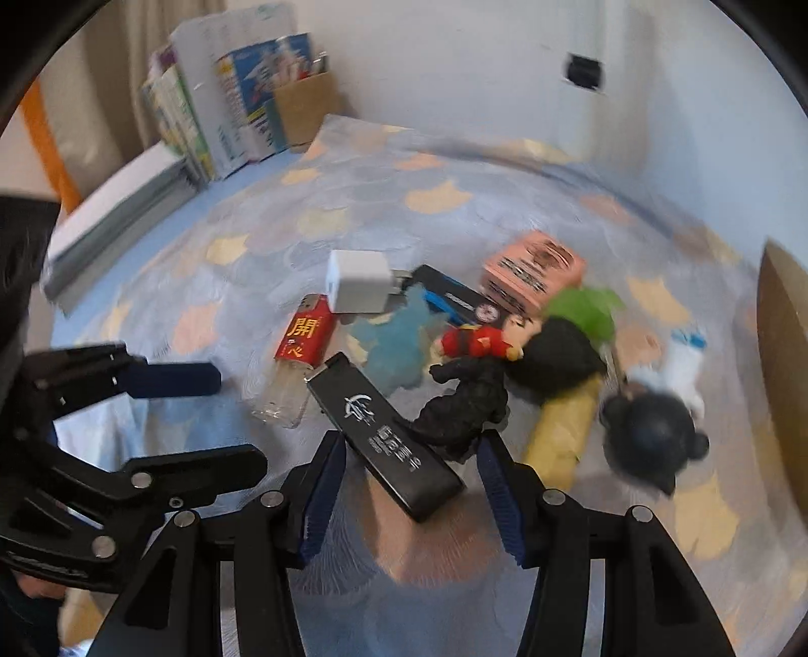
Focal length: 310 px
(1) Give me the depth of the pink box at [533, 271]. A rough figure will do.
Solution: 6in
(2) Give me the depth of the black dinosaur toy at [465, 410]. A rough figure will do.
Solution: 4in
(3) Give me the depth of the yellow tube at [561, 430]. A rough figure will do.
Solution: 4in
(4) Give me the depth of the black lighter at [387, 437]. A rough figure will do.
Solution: 5in
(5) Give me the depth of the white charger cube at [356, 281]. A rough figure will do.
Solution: 6in
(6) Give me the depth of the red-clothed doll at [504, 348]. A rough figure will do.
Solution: 4in
